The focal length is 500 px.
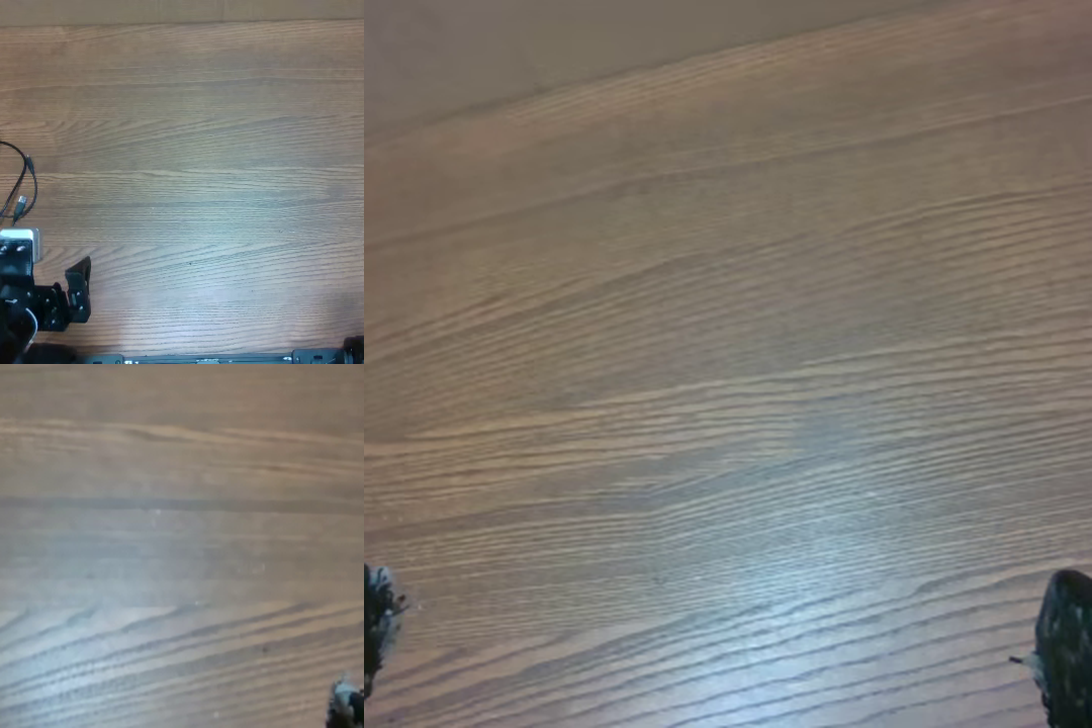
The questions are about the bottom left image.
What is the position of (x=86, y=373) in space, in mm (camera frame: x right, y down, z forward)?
(-86, -155, 437)

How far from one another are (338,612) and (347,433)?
0.182m

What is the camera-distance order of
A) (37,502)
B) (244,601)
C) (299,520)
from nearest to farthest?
(37,502), (244,601), (299,520)

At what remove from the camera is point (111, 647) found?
363 millimetres

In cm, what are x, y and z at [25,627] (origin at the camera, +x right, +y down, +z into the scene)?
(-11.3, 5.9, 34.5)

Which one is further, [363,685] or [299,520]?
[299,520]

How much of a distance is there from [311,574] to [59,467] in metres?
0.229

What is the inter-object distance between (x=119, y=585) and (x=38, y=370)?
0.205 metres

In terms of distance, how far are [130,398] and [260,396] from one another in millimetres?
130

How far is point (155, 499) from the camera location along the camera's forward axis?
41.6 cm

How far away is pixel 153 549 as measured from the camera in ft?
1.315

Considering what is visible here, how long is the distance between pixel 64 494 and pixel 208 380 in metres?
0.188

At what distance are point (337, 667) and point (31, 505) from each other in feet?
0.898

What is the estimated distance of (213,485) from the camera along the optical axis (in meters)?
0.440

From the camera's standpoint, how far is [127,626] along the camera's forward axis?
37.2 cm

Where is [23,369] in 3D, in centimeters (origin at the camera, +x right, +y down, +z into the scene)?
(-13.9, -15.6, 41.7)

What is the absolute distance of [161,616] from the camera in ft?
1.260

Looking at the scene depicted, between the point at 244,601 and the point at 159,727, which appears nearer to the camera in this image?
the point at 159,727

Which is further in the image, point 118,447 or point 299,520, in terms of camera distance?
point 299,520

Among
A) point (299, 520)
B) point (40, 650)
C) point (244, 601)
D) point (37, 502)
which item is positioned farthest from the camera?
point (299, 520)

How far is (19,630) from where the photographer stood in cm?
34.3

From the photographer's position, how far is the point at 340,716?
0.099m

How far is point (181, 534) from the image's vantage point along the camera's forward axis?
16.30 inches
